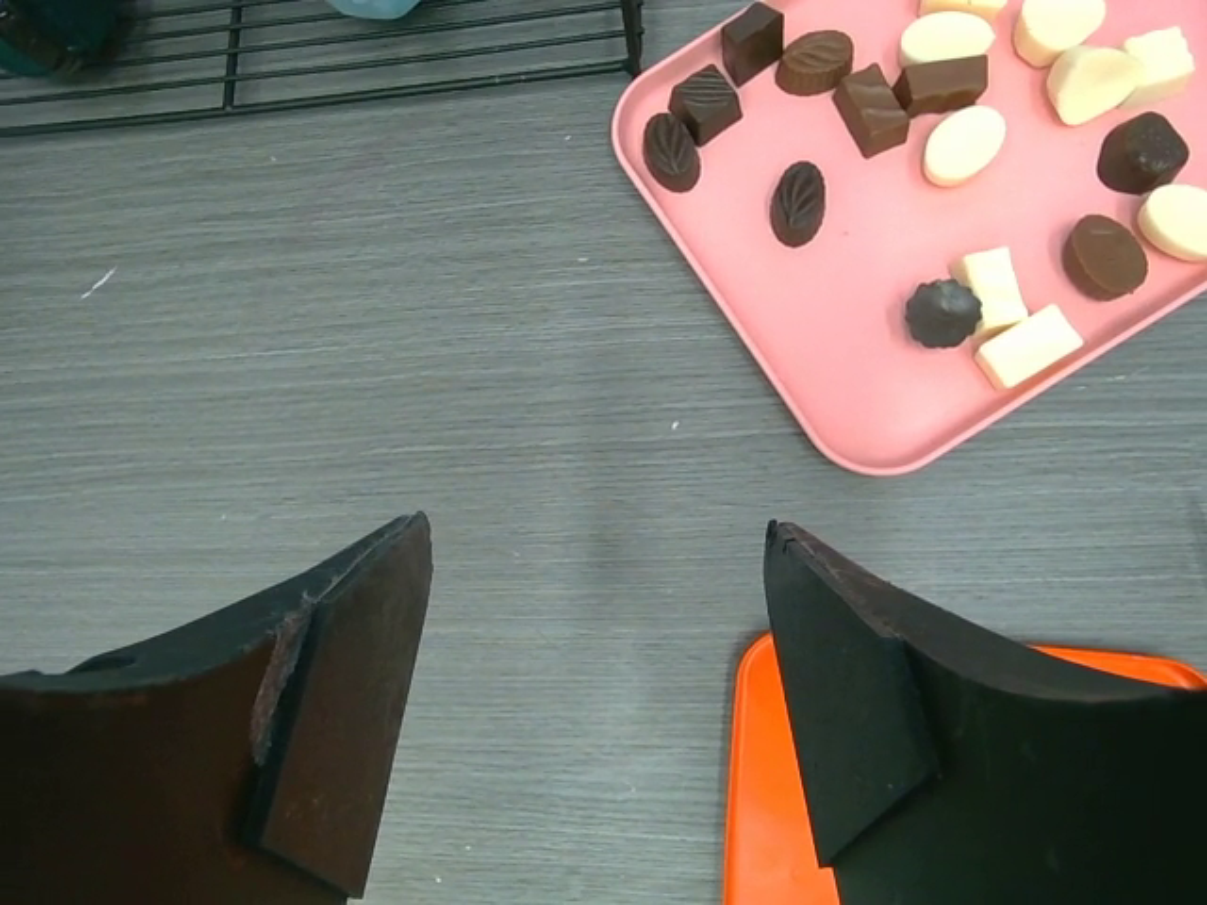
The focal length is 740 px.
The true length of the chocolate located at (796, 200), not its pixel size, is four centimetres.
The pink plastic tray located at (849, 364) appears at a camera distance of thirty-two centimetres.
The picture puts the chocolate located at (796, 200) at a depth of thirty-two centimetres.
